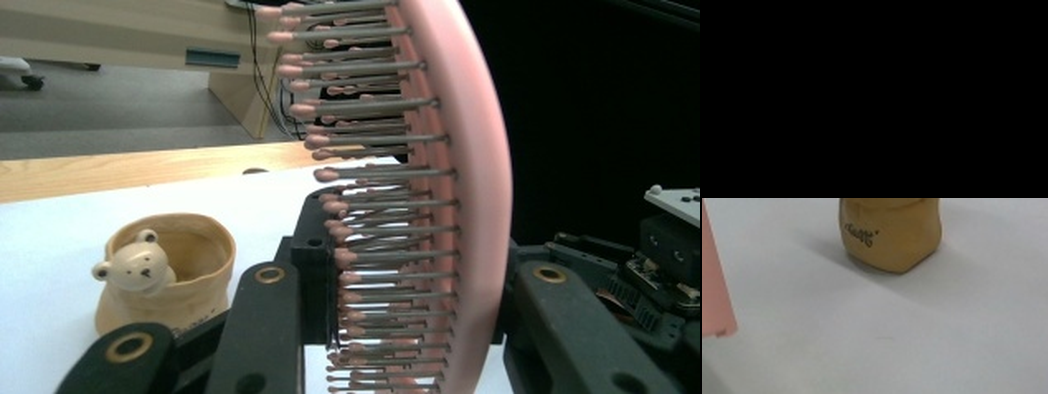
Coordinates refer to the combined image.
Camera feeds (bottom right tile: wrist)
<question>Does the bear cup at (889,208) sit beyond the 10 cm mark from the camera?</question>
<answer>yes</answer>
<question>What's the range from the camera to the spot at (1015,281)? In centimeters, please. Digits only.</question>
<answer>29.5</answer>
<question>Is the spot at (924,341) or the spot at (907,253) the nearer one?</question>
<answer>spot at (924,341)</answer>
